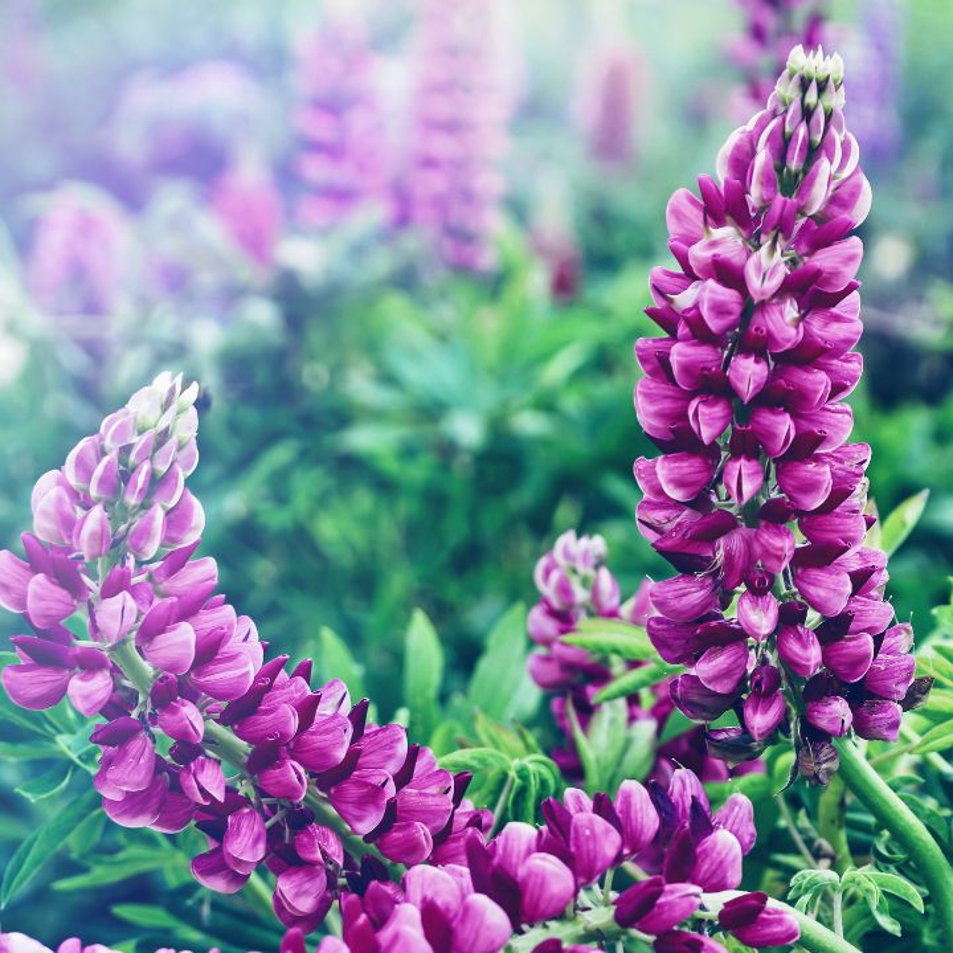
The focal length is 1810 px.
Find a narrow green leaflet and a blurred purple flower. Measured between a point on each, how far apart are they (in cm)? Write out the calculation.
Narrow green leaflet: pixel (422, 675), depth ≈ 63.0 cm
Blurred purple flower: pixel (339, 127), depth ≈ 136.4 cm
Difference across the image ≈ 34.2 cm
Depth difference = 136.4 - 63.0 = 73.4 cm
Straight-line distance = √(difference across the image² + depth difference²) = √(34.2² + 73.4²) = 81.0 cm
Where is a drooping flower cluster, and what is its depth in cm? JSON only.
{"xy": [768, 440], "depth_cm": 47.7}
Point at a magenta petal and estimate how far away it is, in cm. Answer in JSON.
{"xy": [544, 887], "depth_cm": 45.1}
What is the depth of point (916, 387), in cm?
124.1
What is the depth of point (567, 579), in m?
0.587
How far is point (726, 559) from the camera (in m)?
0.483
